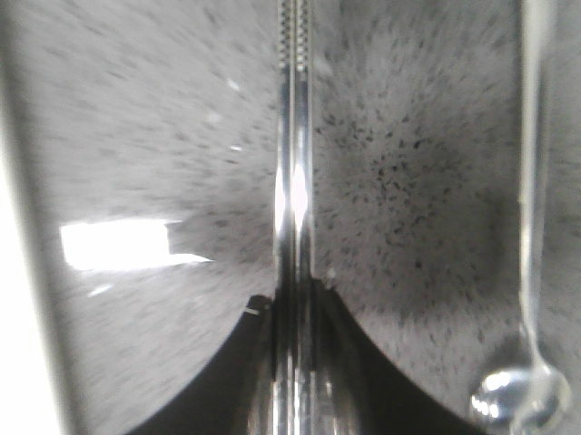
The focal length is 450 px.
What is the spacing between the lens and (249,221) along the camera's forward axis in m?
0.153

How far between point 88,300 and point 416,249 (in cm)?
11.6

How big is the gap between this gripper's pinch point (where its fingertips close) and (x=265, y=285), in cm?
4.2

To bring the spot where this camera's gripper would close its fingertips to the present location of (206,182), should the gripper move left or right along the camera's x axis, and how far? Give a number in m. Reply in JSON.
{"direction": "left", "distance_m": 0.030}

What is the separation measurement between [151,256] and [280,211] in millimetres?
48

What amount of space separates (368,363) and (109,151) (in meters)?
0.110

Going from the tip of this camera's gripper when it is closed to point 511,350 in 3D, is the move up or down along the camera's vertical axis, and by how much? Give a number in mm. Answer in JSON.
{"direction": "down", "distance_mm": 19}

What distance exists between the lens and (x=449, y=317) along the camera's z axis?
158 mm

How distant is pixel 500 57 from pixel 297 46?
63 mm

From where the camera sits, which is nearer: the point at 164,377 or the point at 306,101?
the point at 306,101

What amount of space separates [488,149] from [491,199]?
1.7 cm

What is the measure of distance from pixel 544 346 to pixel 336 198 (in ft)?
0.300

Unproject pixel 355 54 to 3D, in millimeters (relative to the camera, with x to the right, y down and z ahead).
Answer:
(21, -48, 141)

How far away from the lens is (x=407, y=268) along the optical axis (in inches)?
6.11

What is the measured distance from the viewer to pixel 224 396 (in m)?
0.071

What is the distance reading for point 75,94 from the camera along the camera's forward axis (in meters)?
0.145

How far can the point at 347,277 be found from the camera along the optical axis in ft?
0.513

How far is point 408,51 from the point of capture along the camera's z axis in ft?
0.460

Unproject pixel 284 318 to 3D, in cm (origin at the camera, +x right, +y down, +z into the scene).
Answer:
(-0.1, 2.9, 11.4)

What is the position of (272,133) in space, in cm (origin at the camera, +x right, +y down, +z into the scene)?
(-0.5, -2.4, 14.6)

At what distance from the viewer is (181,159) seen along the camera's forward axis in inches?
5.86

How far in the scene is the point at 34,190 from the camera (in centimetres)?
15.1

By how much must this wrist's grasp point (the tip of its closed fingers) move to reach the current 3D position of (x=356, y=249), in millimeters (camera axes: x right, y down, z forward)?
(21, -17, 38)

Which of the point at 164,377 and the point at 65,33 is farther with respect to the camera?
the point at 164,377
